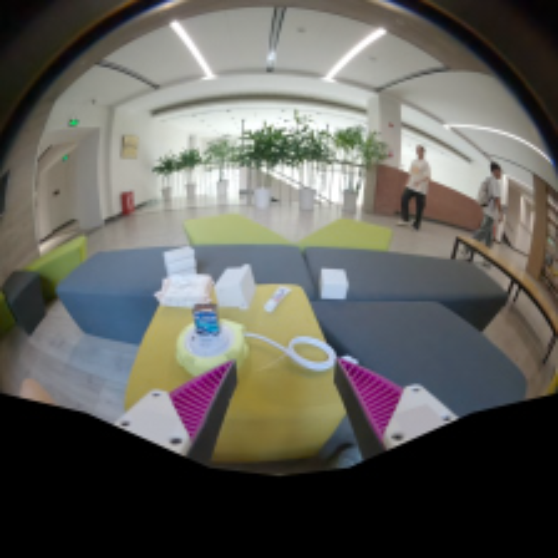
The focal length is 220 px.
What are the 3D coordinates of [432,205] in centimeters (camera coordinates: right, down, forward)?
(392.9, -187.5, 433.2)

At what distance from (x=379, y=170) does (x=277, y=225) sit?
2.926 metres

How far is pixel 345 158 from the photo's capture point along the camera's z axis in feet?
12.205

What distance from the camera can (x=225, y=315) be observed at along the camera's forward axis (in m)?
0.520

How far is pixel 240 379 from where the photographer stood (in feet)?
1.176

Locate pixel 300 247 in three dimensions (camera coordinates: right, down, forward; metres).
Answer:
(0.108, -0.158, 1.121)

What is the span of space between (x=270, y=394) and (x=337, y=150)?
4.390 meters

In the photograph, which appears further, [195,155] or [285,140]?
[195,155]

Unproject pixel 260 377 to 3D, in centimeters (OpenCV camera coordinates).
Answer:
(-3.5, 17.9, 36.6)

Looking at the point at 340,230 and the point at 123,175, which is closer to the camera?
the point at 340,230

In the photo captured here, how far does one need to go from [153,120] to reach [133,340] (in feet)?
20.191

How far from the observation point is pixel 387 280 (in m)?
0.780

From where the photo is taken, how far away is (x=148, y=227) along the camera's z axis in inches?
115.56

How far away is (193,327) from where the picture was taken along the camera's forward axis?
1.340 feet

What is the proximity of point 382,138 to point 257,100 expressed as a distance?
123.60 inches

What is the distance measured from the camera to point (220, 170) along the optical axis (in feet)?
15.971

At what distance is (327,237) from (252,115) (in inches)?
230.56

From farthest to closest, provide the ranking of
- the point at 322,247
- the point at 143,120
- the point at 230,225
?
the point at 143,120 → the point at 230,225 → the point at 322,247

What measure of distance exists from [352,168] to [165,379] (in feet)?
16.350

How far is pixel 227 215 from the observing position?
1547mm

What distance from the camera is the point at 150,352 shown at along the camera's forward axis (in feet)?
1.273

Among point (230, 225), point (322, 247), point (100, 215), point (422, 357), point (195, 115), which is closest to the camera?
point (422, 357)
